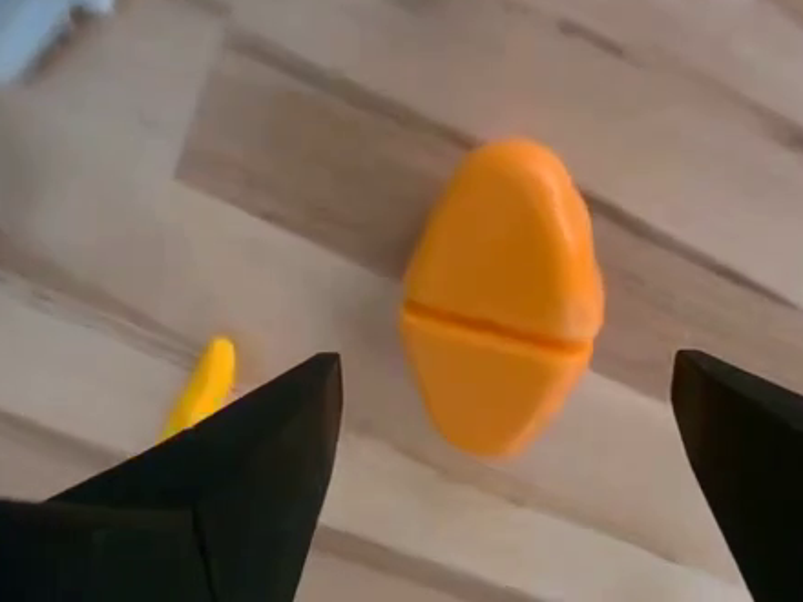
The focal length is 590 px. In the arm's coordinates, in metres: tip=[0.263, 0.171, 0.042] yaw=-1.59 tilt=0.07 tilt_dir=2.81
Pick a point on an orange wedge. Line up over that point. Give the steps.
Orange wedge: at (500, 301)
Going straight down, the gripper lands at: (510, 333)
Gap right in the picture ≈ -0.002 m
Gap up in the picture ≈ 0.007 m
Picture right, in the arm's axes = (cos(yaw), sin(yaw)) = (cos(-1.59), sin(-1.59)) = (-0.019, -1.000)
Picture up, in the arm's axes = (-sin(yaw), cos(yaw)) = (1.000, -0.019)
Move = gap right * picture right + gap up * picture up = -0.002 * (-0.019, -1.000) + 0.007 * (1.000, -0.019) = (0.007, 0.002) m
Goal = tip + move = (0.263, 0.171) + (0.007, 0.002) = (0.270, 0.173) m
Distance to move = sqrt(0.007^2 + 0.002^2) = 0.007 m
Lined up before the move (within 0.02 m)? 0.007 < 0.02, so yes
